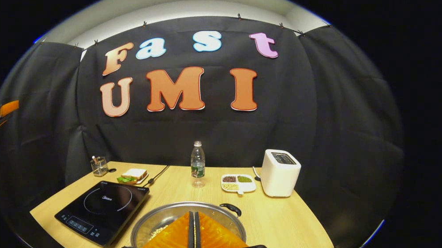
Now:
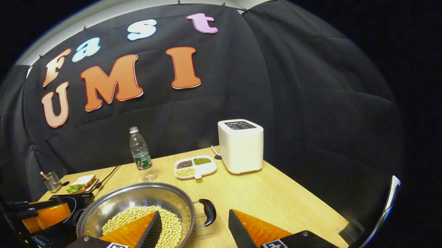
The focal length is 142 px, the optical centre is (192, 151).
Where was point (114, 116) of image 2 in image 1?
[173, 121]
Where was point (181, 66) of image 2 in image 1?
[241, 88]
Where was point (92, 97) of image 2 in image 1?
[156, 99]
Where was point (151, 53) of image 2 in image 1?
[216, 69]
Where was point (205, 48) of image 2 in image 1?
[265, 73]
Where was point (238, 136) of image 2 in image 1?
[279, 168]
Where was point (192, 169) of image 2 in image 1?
[236, 185]
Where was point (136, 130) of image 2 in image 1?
[199, 144]
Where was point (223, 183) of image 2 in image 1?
[259, 201]
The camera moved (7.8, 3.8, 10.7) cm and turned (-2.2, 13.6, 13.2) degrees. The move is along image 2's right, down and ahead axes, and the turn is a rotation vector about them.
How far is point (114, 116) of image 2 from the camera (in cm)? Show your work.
Same point in image 1: (173, 121)
Lens distortion: too large to triangulate
Estimated depth ≈ 66.4 cm
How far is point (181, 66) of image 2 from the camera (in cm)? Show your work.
Same point in image 1: (241, 88)
Lens distortion: too large to triangulate
Estimated depth ≈ 62.8 cm
